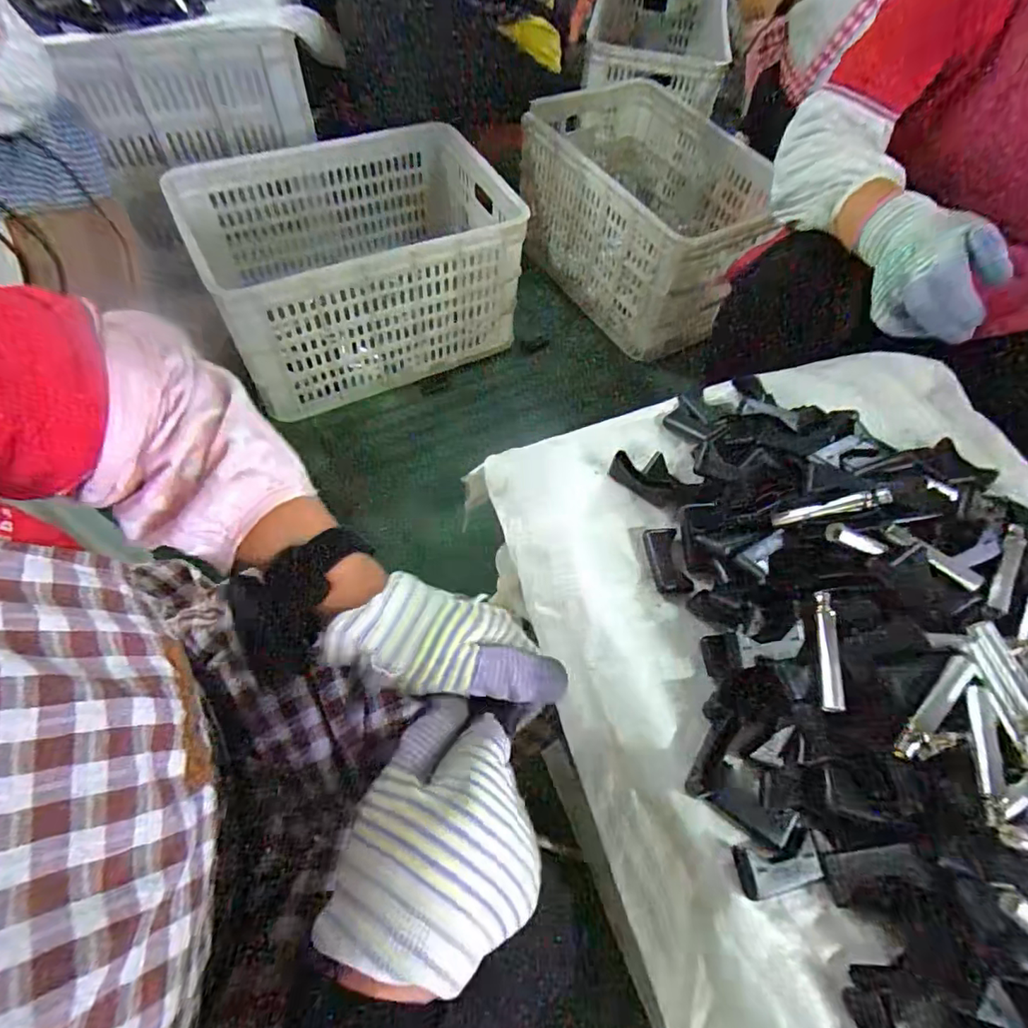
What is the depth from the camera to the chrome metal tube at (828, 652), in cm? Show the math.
Opposite edges: (825, 591), (833, 713)
Real size across the view ≈ 8.5 cm
Apparent size = sqrt((833 - 825)^2 + (713 - 591)^2) = 122 px
Focal length ≈ 540 px
Depth = focal length * real size / apparent size = 540 * 8.5 / 122 = 37.6 cm
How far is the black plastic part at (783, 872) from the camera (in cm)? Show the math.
Opposite edges: (737, 875), (819, 852)
Real size across the view ≈ 5.3 cm
Apparent size = sqrt((819 - 737)^2 + (875 - 852)^2) = 85 px
Depth = focal length * real size / apparent size = 540 * 5.3 / 85 = 33.7 cm
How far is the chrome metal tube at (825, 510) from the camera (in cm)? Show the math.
Opposite edges: (772, 525), (892, 494)
Real size across the view ≈ 9.7 cm
Apparent size = sqrt((892 - 772)^2 + (525 - 494)^2) = 124 px
Depth = focal length * real size / apparent size = 540 * 9.7 / 124 = 42.2 cm
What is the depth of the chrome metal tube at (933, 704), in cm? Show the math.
Opposite edges: (965, 657), (909, 760)
Real size across the view ≈ 7.6 cm
Apparent size = sqrt((965 - 909)^2 + (760 - 657)^2) = 117 px
Depth = focal length * real size / apparent size = 540 * 7.6 / 117 = 35.1 cm
